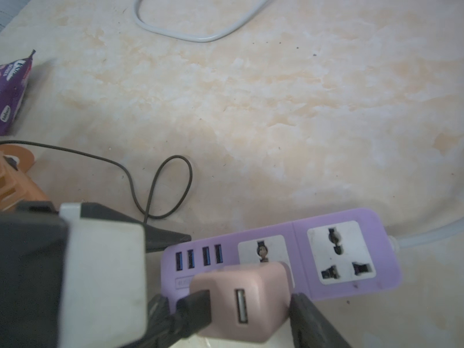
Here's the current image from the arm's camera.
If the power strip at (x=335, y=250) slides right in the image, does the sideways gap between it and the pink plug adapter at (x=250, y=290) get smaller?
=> no
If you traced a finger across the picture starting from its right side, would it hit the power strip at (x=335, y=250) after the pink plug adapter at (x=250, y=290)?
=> no
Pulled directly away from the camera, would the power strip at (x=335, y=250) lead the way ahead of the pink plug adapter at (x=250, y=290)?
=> yes
